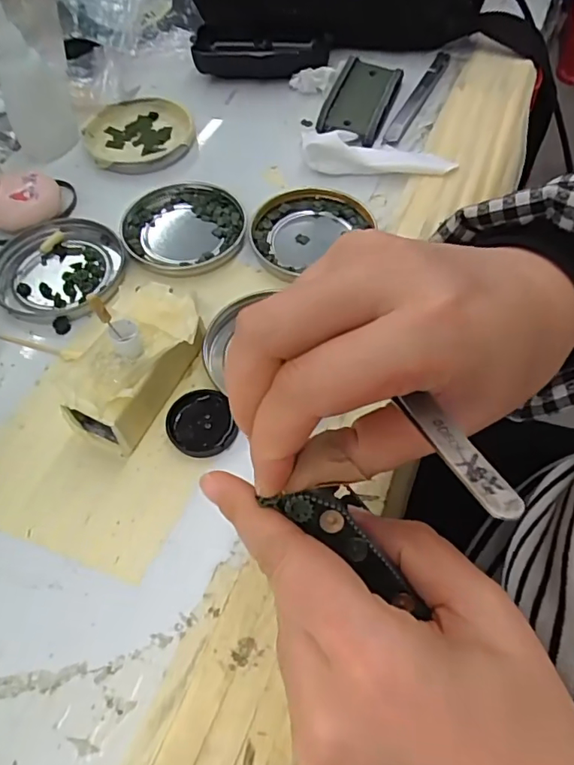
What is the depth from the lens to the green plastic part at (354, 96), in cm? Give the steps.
Opposite edges: (398, 69), (363, 146)
Physical span across the line of sight ≈ 6.5 cm
Apparent span = √((398 - 363)² + (146 - 69)²) = 85 px
Focal length ≈ 540 px
Depth = focal length · physical span / apparent span = 540 · 6.5 / 85 = 41.3 cm
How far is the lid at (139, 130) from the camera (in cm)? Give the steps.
Opposite edges: (86, 148), (194, 124)
Physical span across the line of sight ≈ 8.3 cm
Apparent span = √((194 - 86)² + (148 - 124)²) = 111 px
Depth = focal length · physical span / apparent span = 540 · 8.3 / 111 = 40.4 cm
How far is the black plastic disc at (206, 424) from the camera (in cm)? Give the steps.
Opposite edges: (165, 428), (237, 428)
Physical span across the line of sight ≈ 3.7 cm
Apparent span = 237 - 165 = 72 px
Depth = focal length · physical span / apparent span = 540 · 3.7 / 72 = 27.8 cm
